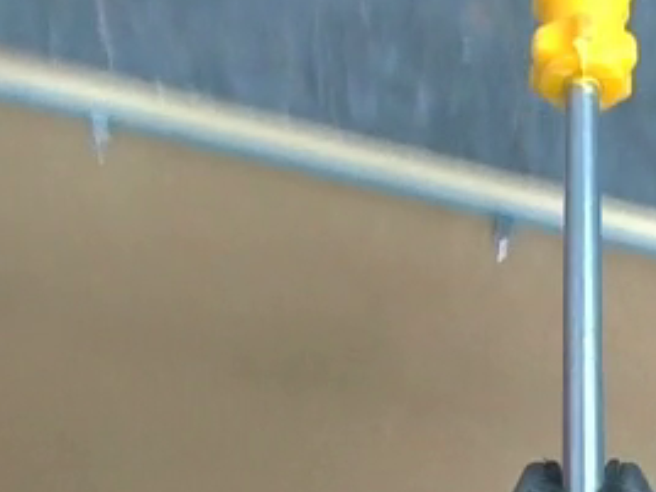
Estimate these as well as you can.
The depth gap between the screwdriver at pixel column 578, row 280 and the farther spot at pixel column 422, row 272 is 0.316 meters.
From the look of it, the spot at pixel column 231, row 282 is 0.466 meters from the camera.
Checking the spot at pixel column 55, row 25 against the spot at pixel column 199, row 424, the farther from the camera turns out to be the spot at pixel column 55, row 25.
